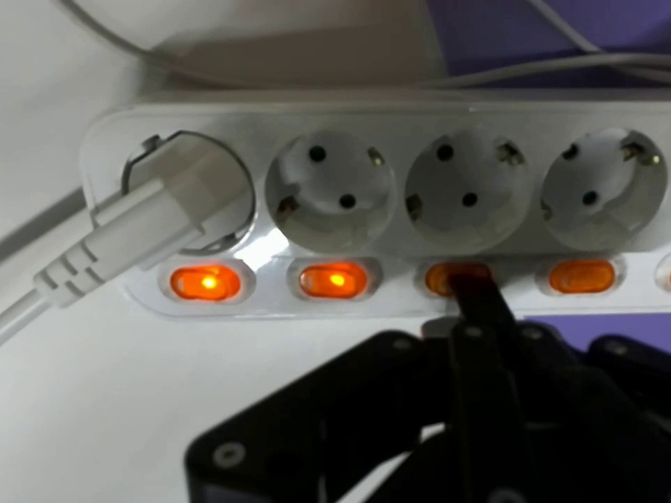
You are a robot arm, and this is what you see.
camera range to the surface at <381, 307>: 7.0 inches.
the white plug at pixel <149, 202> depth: 5.5 inches.
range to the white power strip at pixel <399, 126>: 5.8 inches.
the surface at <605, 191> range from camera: 6.6 inches.
